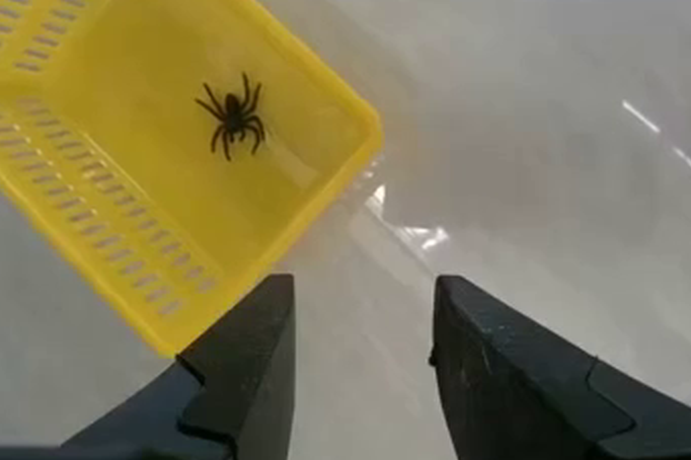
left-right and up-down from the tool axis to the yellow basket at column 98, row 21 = 10.5 cm to the left; 2.9 cm up.
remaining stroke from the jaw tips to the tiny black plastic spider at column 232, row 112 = 16.9 cm.
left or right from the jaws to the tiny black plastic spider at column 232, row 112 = Left.
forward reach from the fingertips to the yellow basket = 19.4 cm.
